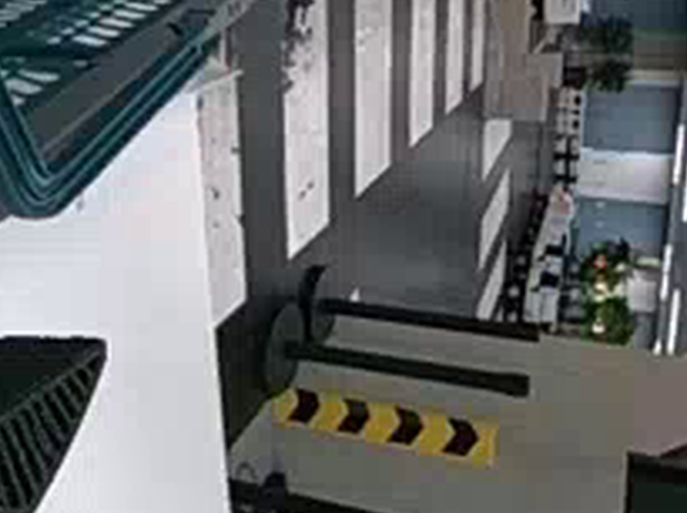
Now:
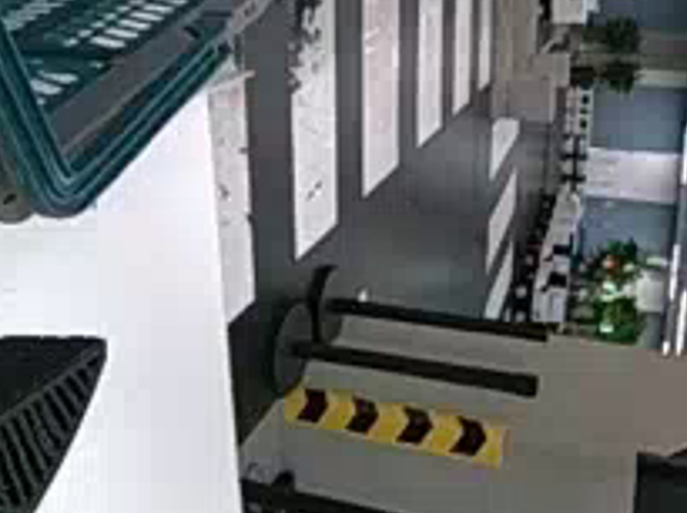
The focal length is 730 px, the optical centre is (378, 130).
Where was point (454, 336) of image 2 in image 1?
[446, 337]
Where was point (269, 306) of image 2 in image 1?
[261, 307]
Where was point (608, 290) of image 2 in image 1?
[600, 289]
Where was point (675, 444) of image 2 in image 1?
[664, 444]
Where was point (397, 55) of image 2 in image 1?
[389, 55]
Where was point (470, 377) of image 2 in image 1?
[462, 377]
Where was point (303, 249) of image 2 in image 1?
[295, 250]
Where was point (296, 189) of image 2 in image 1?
[288, 189]
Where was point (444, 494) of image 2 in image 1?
[435, 494]
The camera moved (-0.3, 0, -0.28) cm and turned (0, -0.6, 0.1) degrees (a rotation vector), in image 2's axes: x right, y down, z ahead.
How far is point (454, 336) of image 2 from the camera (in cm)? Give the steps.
Same point in image 1: (446, 337)
Lens distortion: small
Corrected for the turn = (446, 337) rotated by (0, 0.6, -0.1) degrees = (454, 337)
Disparity in y = 337 - 336 = 1 px, too small to triangulate
Depth ≈ 311.8 cm
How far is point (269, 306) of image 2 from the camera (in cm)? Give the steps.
Same point in image 1: (261, 307)
Lens distortion: small
Corrected for the turn = (261, 307) rotated by (0, 0.6, -0.1) degrees = (269, 307)
Disparity in y = 307 - 306 = 1 px, too small to triangulate
Depth ≈ 247.9 cm
